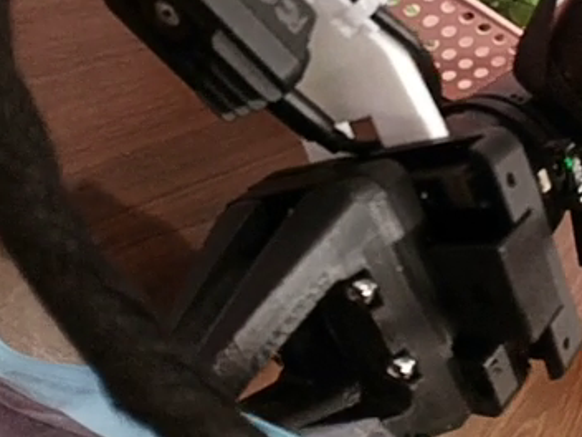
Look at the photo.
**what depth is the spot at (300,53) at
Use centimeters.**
11.6 cm

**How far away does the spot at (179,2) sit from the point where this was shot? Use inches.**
4.4 in

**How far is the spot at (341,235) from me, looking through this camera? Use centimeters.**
11.1 cm

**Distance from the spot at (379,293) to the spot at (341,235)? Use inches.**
0.6 in

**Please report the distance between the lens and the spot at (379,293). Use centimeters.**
11.5 cm

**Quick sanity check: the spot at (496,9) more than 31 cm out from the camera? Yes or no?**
yes

